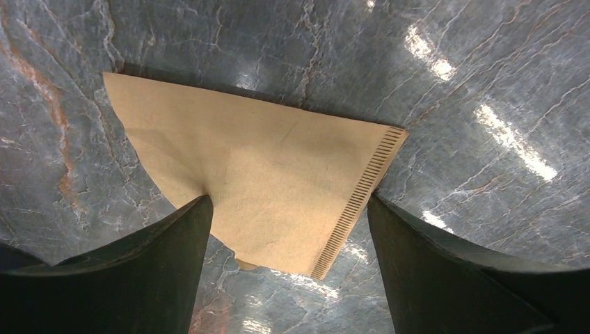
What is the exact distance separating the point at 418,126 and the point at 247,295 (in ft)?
0.544

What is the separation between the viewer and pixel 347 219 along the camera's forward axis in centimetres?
15.7

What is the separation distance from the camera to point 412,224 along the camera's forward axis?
103 mm

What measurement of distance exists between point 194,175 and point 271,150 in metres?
0.040

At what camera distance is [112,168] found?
142 millimetres

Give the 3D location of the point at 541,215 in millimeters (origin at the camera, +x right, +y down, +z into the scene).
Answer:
(129, 25, 154)

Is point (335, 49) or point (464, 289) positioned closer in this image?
point (464, 289)

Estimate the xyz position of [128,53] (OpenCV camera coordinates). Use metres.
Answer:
(-0.059, -0.041, 0.107)

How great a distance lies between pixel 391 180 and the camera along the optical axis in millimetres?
142

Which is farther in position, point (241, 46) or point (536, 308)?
point (241, 46)

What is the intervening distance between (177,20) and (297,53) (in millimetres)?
41

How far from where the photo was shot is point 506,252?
0.175 meters

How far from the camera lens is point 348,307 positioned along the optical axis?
0.222 metres

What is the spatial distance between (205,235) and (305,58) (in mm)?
88

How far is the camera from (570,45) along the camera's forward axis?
0.101m

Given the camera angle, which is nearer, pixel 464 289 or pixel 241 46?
pixel 464 289

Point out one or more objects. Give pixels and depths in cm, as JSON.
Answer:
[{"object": "brown paper coffee filter", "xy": [264, 174], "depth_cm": 13.8}]

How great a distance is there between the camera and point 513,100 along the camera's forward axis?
11.4cm
